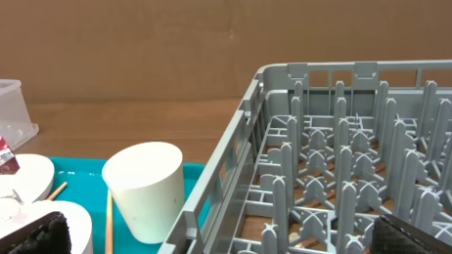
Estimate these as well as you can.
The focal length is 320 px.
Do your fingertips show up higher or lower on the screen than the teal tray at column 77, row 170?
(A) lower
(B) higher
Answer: (A) lower
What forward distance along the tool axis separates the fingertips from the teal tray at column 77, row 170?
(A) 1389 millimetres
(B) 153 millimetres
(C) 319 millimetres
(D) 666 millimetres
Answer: (C) 319 millimetres
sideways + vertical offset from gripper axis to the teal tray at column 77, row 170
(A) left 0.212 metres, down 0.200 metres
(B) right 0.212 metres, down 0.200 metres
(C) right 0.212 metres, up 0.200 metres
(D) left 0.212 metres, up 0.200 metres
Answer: (A) left 0.212 metres, down 0.200 metres
